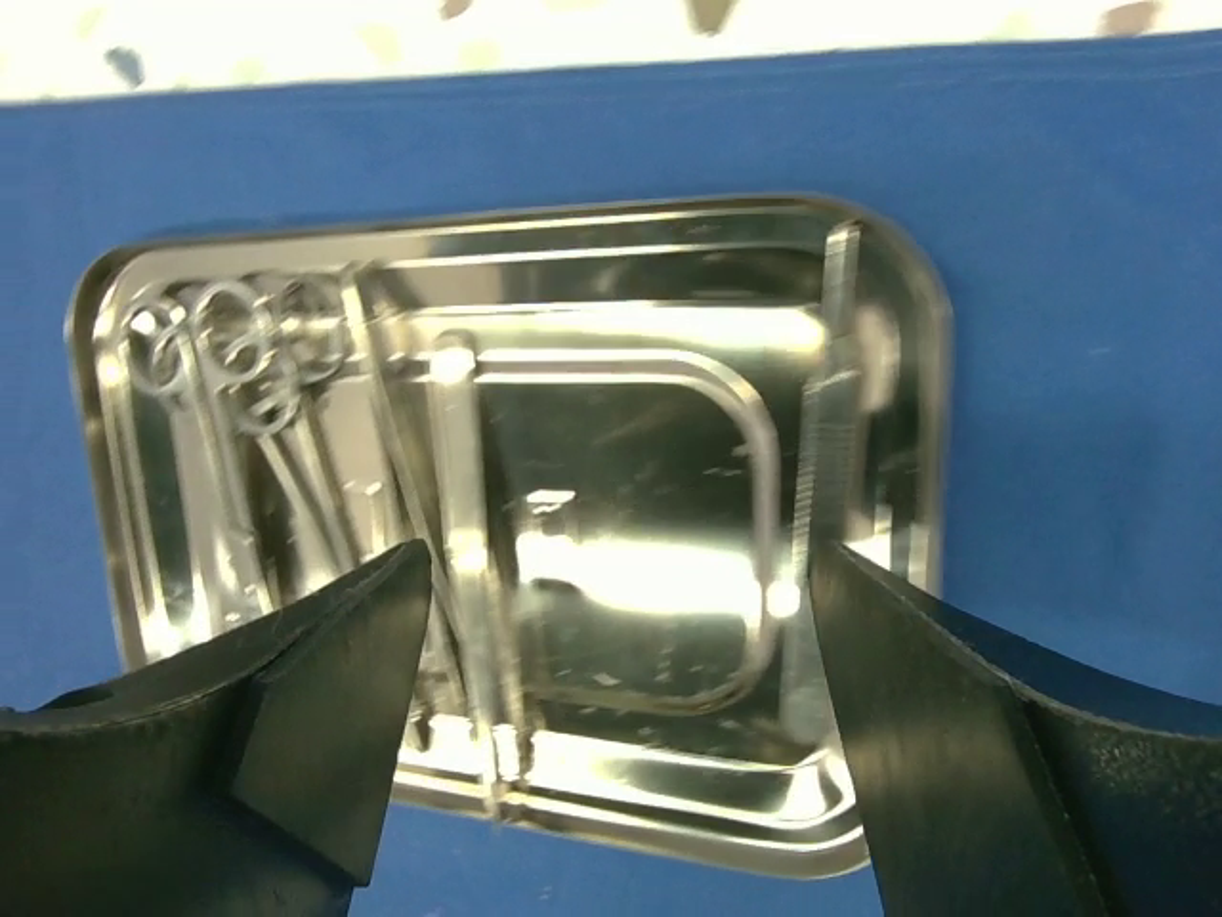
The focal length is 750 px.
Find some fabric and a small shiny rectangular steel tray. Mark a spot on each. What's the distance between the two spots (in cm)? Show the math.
Fabric: pixel (1051, 170), depth ~ 15.1 cm
Small shiny rectangular steel tray: pixel (617, 409), depth ~ 18.7 cm
Difference in the image plane ~ 9.9 cm
Depth difference = 18.7 - 15.1 = 3.6 cm
Distance = sqrt(difference in the image plane**2 + depth difference**2) = sqrt(9.9**2 + 3.6**2) = 10.5 cm
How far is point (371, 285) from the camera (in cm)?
20.0
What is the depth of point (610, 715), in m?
0.205
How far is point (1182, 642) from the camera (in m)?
0.159
